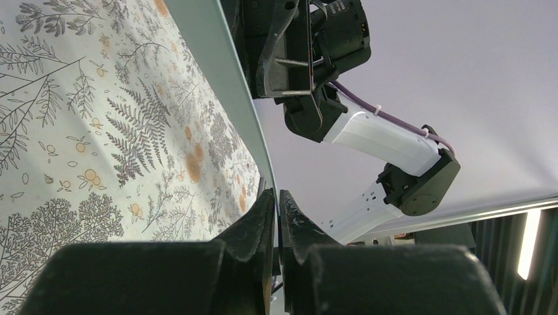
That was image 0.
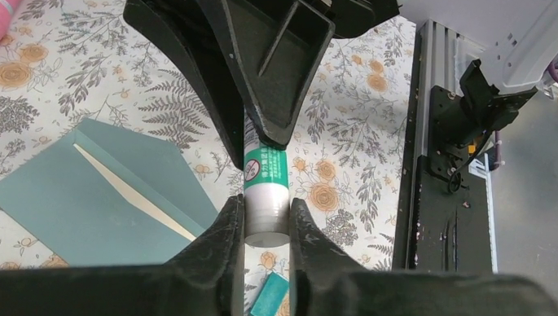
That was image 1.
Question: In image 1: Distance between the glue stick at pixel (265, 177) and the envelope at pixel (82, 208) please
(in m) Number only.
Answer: 0.303

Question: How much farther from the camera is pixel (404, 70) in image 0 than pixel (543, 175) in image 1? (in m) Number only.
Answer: 0.108

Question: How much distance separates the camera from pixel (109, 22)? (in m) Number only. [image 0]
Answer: 0.309

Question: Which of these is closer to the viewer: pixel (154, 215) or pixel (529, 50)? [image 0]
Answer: pixel (154, 215)

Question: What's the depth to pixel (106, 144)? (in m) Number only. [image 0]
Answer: 0.263

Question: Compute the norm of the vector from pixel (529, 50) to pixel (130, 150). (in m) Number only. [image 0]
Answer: 0.911

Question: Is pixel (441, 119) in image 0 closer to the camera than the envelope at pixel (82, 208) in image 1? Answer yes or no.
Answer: No.

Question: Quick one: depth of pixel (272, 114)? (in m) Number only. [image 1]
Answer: 0.153

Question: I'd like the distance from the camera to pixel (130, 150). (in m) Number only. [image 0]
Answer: 0.294

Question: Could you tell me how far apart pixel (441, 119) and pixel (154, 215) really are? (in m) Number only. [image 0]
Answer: 0.775

